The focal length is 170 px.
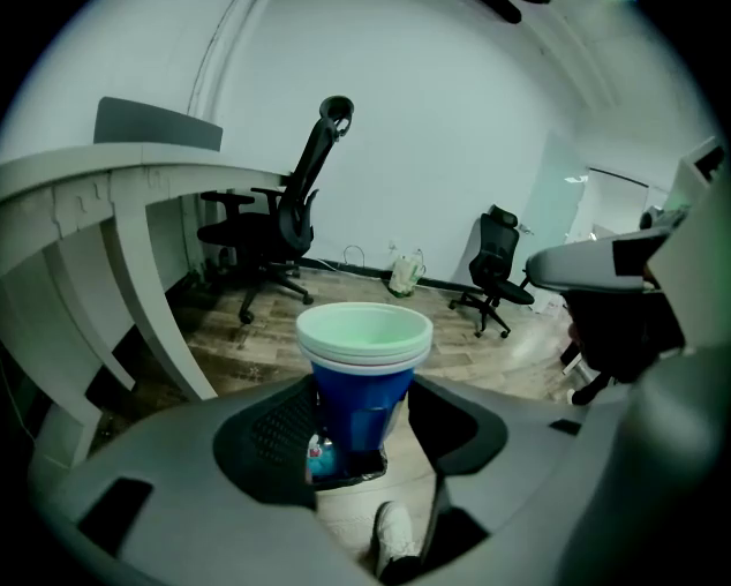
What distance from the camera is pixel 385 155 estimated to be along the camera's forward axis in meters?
1.111

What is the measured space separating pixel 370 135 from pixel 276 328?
56.68 inches

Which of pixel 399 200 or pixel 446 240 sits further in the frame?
pixel 446 240

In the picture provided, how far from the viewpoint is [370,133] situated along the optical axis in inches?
39.37

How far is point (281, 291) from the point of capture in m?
1.142

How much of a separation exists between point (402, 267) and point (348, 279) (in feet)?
1.582

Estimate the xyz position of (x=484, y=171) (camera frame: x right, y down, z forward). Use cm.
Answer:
(111.6, -113.3, 124.6)

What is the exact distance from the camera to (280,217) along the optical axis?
690mm

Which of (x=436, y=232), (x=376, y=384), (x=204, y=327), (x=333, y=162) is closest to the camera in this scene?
(x=376, y=384)

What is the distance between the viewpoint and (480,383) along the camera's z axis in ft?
2.880

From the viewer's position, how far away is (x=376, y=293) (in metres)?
1.455

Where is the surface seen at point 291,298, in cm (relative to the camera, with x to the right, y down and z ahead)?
(-49.7, 3.5, 111.3)

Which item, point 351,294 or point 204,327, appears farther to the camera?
point 351,294

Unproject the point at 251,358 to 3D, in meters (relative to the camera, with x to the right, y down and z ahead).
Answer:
(-0.513, 0.297, 0.681)

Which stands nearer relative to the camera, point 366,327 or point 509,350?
point 366,327

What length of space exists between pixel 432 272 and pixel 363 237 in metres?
0.860

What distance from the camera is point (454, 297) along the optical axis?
1.846 metres

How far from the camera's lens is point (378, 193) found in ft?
4.173

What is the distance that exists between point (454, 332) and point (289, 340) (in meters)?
1.172

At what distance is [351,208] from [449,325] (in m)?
1.229

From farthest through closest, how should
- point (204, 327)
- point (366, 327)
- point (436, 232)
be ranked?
point (436, 232), point (204, 327), point (366, 327)

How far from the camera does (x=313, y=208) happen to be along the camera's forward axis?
123.7cm

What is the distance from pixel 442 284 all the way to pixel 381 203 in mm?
1135
